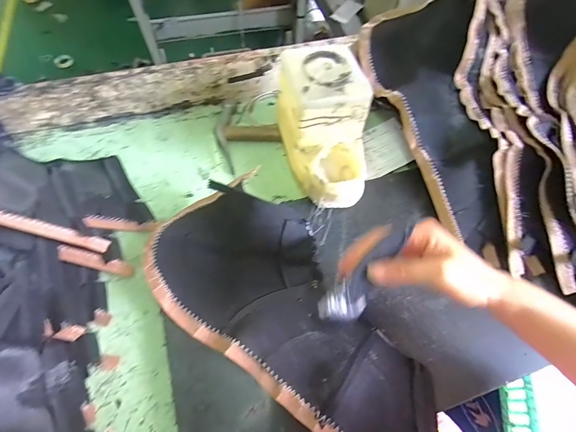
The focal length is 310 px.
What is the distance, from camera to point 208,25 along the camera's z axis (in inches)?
60.51

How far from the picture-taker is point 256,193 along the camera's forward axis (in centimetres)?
47.9

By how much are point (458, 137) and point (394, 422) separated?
38.2 cm

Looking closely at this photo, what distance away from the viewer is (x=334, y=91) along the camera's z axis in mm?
381

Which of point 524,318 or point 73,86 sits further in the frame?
point 73,86

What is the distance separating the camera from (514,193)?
1.349 feet

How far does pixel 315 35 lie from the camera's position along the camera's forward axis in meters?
1.69

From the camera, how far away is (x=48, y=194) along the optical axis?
410mm

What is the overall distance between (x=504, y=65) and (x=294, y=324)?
494 millimetres

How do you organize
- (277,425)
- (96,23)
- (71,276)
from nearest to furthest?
(277,425), (71,276), (96,23)

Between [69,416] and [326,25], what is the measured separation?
186.5 cm

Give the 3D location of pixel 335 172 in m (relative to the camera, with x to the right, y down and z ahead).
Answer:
(0.070, -0.065, 0.450)

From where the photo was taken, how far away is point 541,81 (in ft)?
1.50

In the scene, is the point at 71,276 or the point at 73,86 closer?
the point at 71,276

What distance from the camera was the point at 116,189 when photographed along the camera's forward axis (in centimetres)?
45.9

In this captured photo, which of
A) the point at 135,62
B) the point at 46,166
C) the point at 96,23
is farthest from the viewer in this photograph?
the point at 96,23

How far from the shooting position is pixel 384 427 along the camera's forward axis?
0.32m

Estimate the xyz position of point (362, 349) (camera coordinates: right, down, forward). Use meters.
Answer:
(0.084, 0.149, 0.342)

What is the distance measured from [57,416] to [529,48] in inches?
30.86

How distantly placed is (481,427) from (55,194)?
101.0 cm

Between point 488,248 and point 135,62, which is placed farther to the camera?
point 135,62

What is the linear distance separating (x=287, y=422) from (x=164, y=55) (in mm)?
1835

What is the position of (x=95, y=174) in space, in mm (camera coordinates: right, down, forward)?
(-292, -62, 464)
